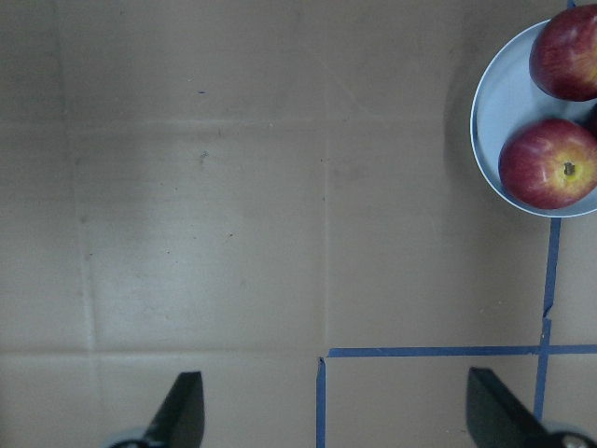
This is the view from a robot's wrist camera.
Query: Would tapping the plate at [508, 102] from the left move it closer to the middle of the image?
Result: No.
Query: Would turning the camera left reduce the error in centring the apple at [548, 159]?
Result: No.
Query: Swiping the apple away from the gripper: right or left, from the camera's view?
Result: Right.
